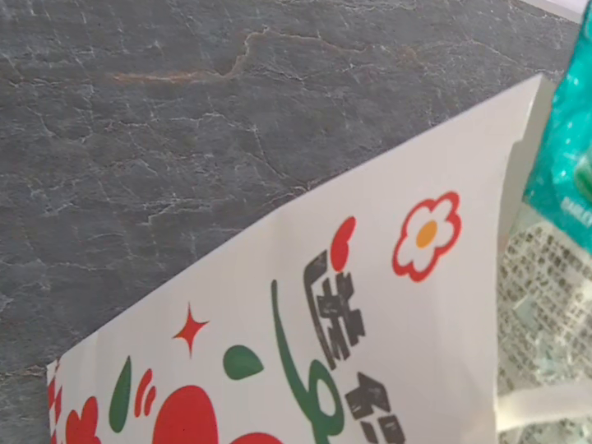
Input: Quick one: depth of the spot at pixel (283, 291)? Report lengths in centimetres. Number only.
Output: 14.1
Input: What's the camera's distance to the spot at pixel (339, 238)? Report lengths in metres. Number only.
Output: 0.126
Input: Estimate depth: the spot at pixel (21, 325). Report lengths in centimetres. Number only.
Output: 34.8
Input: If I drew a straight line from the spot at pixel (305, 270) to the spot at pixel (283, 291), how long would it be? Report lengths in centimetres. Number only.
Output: 1.0
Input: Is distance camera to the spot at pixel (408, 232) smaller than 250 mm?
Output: Yes.
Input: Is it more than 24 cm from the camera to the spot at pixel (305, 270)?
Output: No.
